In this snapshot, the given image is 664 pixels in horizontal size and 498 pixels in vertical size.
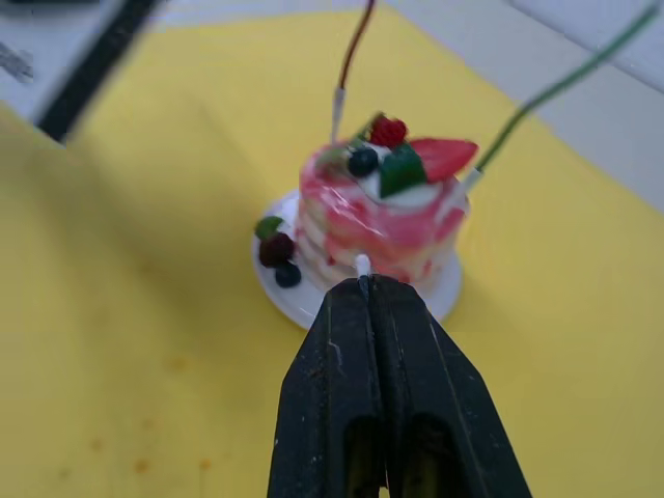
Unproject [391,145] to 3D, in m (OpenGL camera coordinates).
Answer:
(0.027, 0.046, -0.185)

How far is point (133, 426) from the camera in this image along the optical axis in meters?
0.169

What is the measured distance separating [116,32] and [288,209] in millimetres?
145

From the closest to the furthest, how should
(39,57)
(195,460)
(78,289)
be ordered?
(39,57) < (195,460) < (78,289)

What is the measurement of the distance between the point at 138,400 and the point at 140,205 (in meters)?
0.119

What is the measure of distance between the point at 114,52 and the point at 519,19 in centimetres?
69.6

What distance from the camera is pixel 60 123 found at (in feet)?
0.353

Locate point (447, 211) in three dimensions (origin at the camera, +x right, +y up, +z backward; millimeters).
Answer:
(51, 16, -179)

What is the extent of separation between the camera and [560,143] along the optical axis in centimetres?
37.4

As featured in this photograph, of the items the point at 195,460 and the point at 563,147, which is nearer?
the point at 195,460

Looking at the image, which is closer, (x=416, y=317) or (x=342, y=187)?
(x=416, y=317)

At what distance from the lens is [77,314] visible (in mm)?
193

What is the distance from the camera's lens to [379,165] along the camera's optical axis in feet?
0.587

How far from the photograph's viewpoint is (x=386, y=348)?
6.8 centimetres

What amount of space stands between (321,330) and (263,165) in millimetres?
228

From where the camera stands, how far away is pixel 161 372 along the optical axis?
0.183m

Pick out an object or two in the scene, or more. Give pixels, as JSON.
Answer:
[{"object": "red candle", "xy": [355, 40]}, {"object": "green candle", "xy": [560, 83]}]

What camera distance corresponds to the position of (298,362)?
68mm
